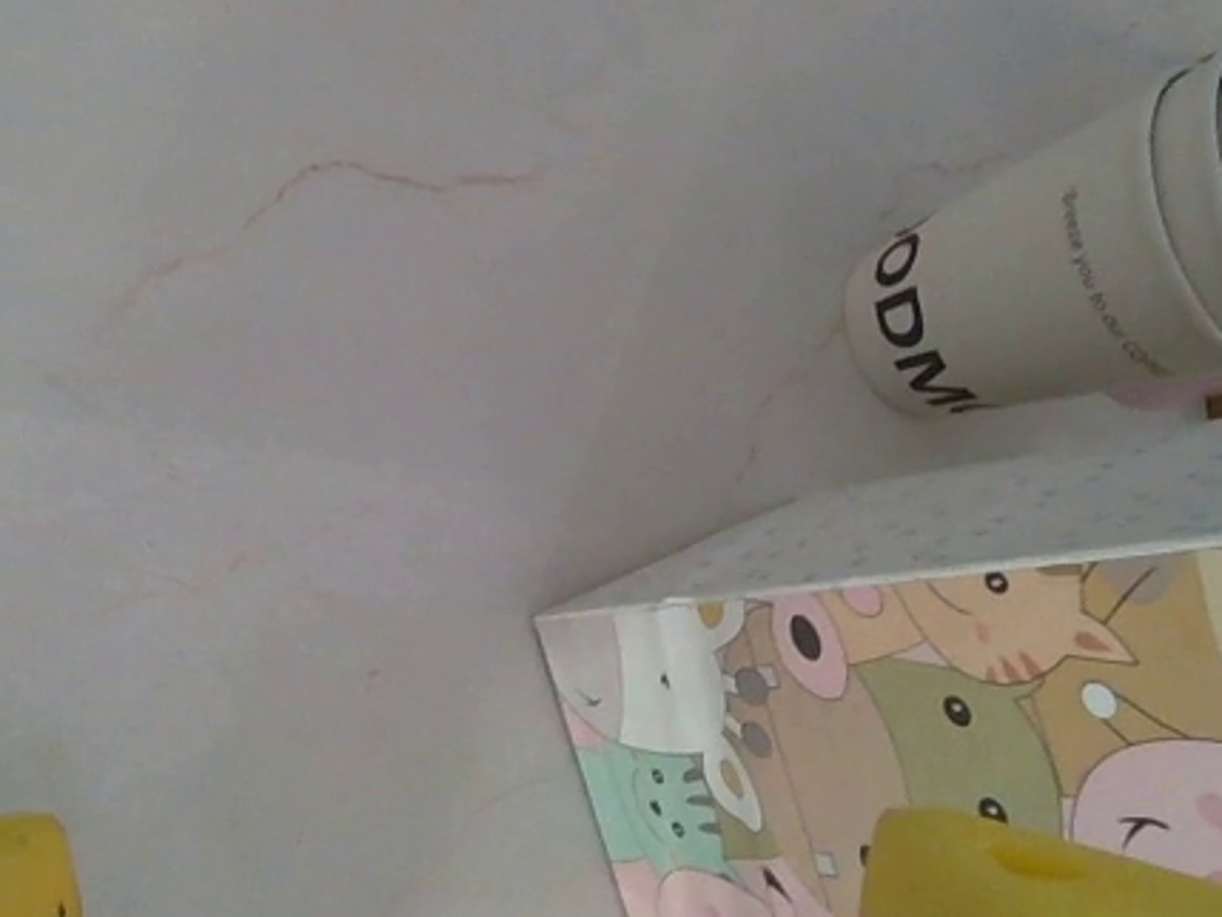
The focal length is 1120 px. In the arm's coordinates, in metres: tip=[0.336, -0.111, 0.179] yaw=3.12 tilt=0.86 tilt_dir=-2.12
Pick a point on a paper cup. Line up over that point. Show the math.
Paper cup: at (1041, 289)
Where the gripper would land: (71, 802)
Error right in the picture ≈ 0.233 m
Error up in the picture ≈ 0.132 m
Picture right, in the arm's axes = (cos(yaw), sin(yaw)) = (cos(3.12), sin(3.12)) = (-1.000, 0.022)
Picture up, in the arm's axes = (-sin(yaw), cos(yaw)) = (-0.022, -1.000)
Move = error right × picture right + error up × picture up = 0.233 × (-1.000, 0.022) + 0.132 × (-0.022, -1.000) = (-0.236, -0.127) m
New position = tip + move = (0.336, -0.111) + (-0.236, -0.127) = (0.100, -0.238) m
Length of the move = √((-0.236)² + (-0.127)²) = 0.268 m
Lined up before the move (within 0.02 m)? 0.268 ≥ 0.02, so no
